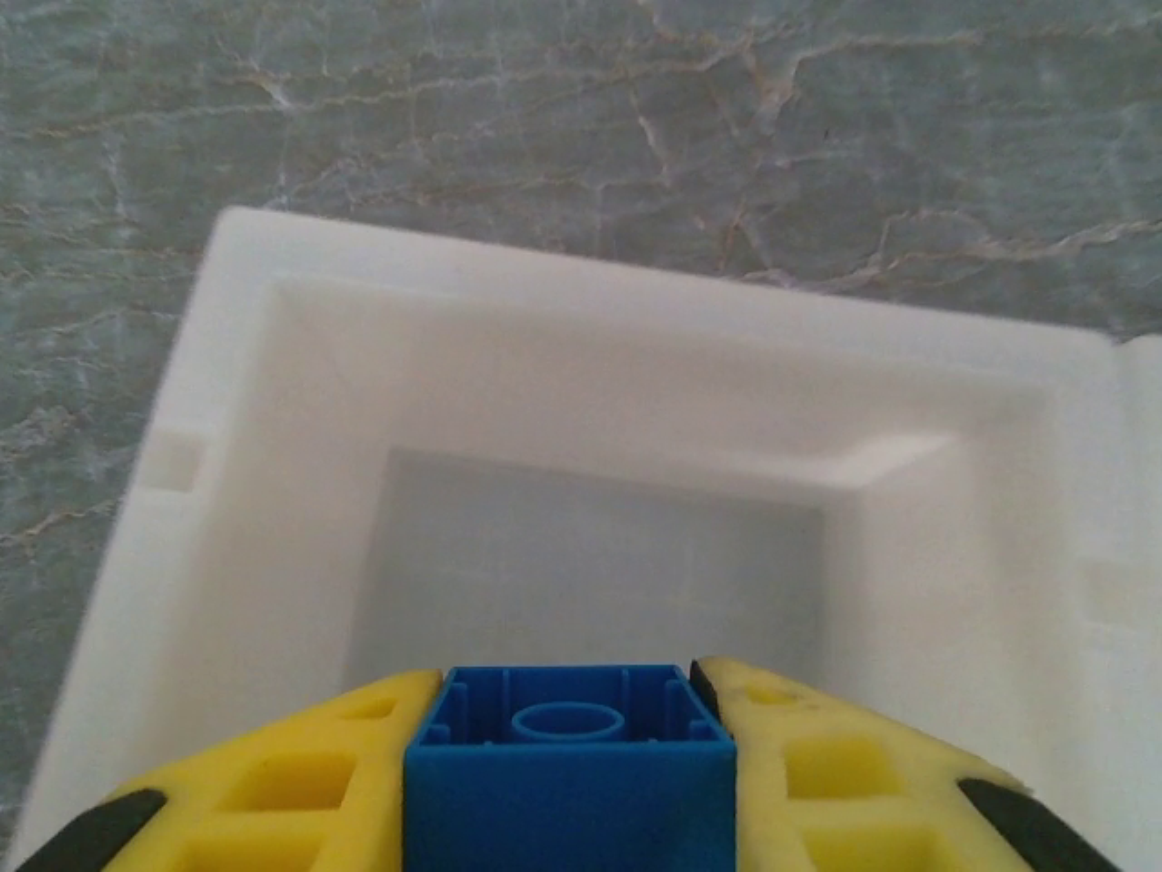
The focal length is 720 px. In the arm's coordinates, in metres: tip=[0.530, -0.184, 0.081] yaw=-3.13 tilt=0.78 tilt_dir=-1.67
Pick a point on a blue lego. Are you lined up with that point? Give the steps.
Blue lego: pixel (569, 754)
Going straight down, the gripper lands at: (581, 702)
Error right in the image: about -0.004 m
Error up in the image: about -0.004 m
Image right, in the arm's axes = (cos(yaw), sin(yaw)) = (cos(-3.13), sin(-3.13)) = (-1.000, -0.012)
Image up, in the arm's axes = (-sin(yaw), cos(yaw)) = (0.012, -1.000)
Move = error right * image right + error up * image up = -0.004 * (-1.000, -0.012) + (-0.004) * (0.012, -1.000) = (0.004, 0.004) m
Target = tip + move = (0.530, -0.184) + (0.004, 0.004) = (0.534, -0.180) m
Distance to move = sqrt(0.004^2 + 0.004^2) = 0.006 m
Lined up (within 0.02 m)? 0.006 < 0.02, so yes
